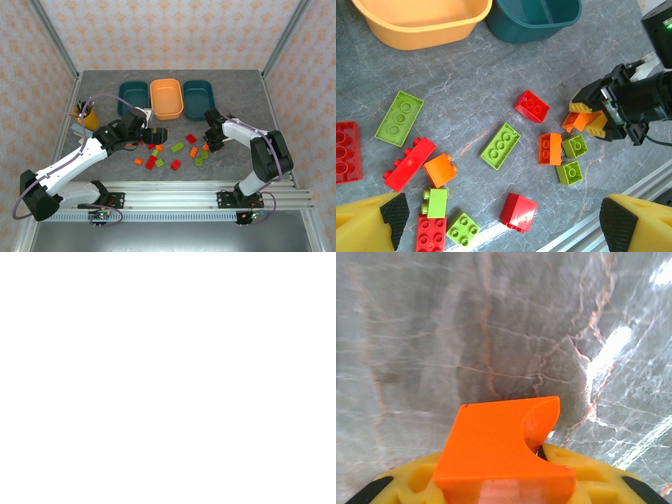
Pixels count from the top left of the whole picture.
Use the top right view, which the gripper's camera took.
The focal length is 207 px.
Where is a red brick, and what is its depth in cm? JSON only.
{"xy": [518, 212], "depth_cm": 26.8}
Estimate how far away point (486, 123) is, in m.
0.307
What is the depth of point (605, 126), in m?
0.310
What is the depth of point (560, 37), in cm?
40.3
